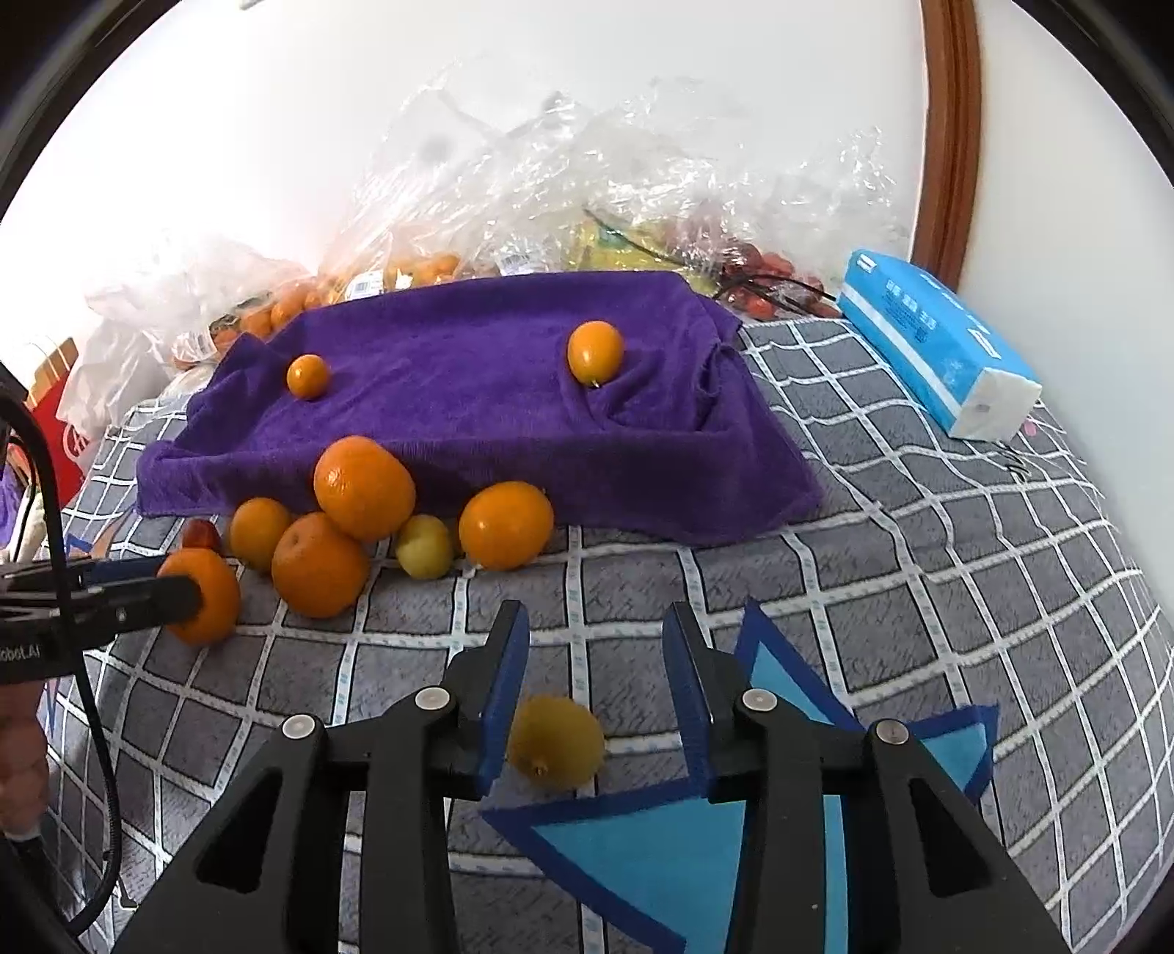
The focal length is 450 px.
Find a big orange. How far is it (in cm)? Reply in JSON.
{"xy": [365, 488], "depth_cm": 13.9}
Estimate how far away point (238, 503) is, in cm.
18.3
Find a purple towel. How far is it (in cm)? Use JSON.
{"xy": [454, 376], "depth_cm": 26.6}
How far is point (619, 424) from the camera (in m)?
0.22
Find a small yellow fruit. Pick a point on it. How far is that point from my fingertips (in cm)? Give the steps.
Where the fingertips would meet: pixel (599, 625), depth ≈ 12.9 cm
Small yellow fruit: pixel (422, 541), depth ≈ 15.9 cm
Ahead = object depth − fingertip depth = 15.9 − 12.9 = 3.0 cm
Right of the fingertips ≈ -6.5 cm
Down from the fingertips ≈ -2.1 cm
Distance = √(ahead² + right² + down²) = √(3.0² + (-6.5)² + (-2.1)²) = 7.5 cm
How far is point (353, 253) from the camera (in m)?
0.36
